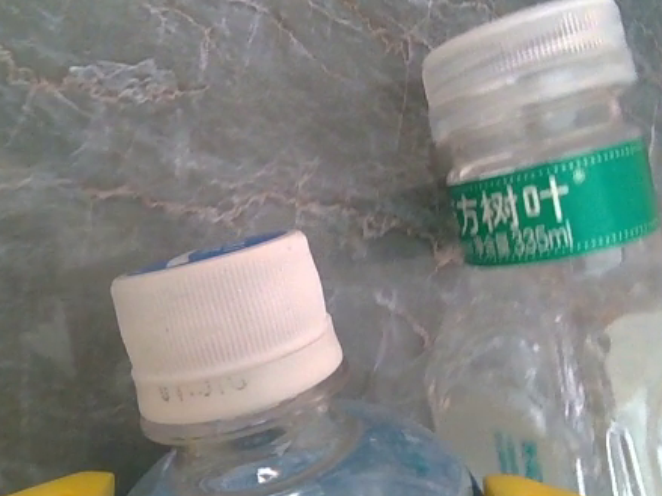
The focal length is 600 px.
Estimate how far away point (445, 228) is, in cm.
15.3
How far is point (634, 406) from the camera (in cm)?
11.7
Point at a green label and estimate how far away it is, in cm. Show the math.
Location: (591, 201)
Endpoints: (544, 162), (568, 256)
Apparent span = sqrt((568 - 544)**2 + (256 - 162)**2) = 97 px
Real span ~ 1.8 cm
Distance from the camera = focal length * real span / apparent span = 600 * 1.8 / 97 = 11.1 cm
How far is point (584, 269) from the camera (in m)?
0.112
